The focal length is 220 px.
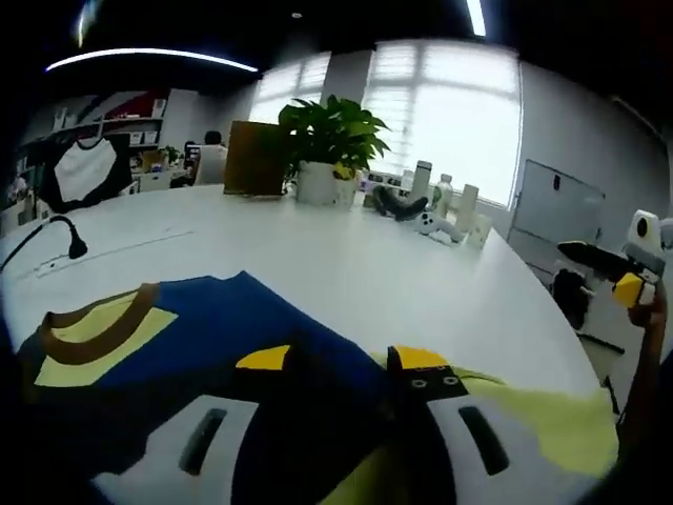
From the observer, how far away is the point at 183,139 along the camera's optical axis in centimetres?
326.4

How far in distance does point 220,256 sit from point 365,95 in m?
2.604

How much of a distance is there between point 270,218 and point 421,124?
210.9cm

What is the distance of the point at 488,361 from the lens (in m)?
0.131

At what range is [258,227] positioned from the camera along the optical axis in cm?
35.0

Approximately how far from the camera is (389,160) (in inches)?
85.03

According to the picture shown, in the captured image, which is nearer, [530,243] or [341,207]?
[341,207]

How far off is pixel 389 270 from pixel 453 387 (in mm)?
212

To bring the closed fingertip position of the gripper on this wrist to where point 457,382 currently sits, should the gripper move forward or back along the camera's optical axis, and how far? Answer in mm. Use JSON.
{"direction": "back", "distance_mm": 57}

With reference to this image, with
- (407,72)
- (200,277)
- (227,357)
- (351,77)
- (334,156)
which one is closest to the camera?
(227,357)

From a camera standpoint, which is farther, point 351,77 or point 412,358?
point 351,77

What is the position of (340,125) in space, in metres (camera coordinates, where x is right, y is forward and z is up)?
(-0.011, 0.572, 0.361)

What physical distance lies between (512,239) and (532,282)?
5.103ft

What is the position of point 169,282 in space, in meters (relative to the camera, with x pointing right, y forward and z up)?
(-0.153, 0.149, -0.029)

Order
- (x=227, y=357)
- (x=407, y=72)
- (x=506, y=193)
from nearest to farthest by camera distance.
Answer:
(x=227, y=357) < (x=506, y=193) < (x=407, y=72)

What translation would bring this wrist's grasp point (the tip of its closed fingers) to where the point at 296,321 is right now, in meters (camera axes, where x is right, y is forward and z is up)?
(-0.030, 0.019, 0.001)

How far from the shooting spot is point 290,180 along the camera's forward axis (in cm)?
74.3

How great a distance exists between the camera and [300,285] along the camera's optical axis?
20.6 cm

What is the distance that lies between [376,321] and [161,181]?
2.769 metres

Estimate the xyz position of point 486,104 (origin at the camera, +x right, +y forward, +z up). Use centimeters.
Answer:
(137.5, 145.6, 140.2)

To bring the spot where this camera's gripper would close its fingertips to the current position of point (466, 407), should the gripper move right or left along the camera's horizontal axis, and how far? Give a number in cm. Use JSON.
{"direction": "right", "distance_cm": 4.3}

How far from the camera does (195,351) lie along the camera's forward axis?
97 millimetres

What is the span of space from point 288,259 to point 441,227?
399 millimetres

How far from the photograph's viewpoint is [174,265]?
185 mm

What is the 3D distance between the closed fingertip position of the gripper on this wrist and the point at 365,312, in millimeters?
60

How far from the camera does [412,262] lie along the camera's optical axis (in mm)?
318
